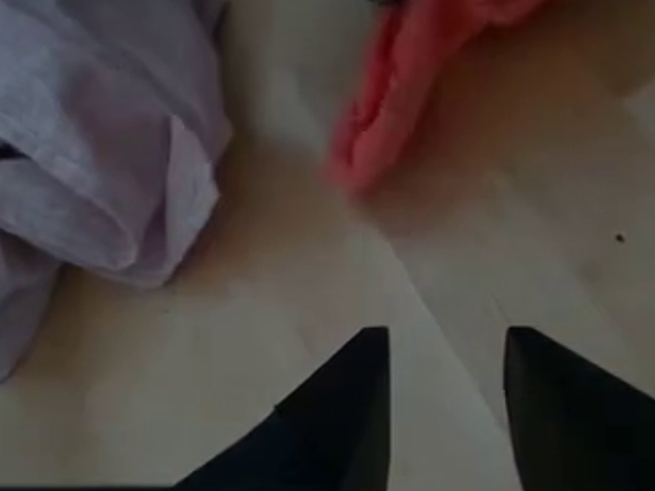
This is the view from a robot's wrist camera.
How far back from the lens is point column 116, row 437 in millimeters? 243 mm
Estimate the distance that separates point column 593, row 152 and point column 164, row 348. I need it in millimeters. 164 mm
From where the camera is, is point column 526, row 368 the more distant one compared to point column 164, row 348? No
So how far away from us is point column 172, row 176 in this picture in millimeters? 245 mm
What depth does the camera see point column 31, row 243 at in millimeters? 236 mm
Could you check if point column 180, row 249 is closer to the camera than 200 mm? No
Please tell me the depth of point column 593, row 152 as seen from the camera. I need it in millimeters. 197 mm
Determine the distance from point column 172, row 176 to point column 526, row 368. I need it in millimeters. 182 mm
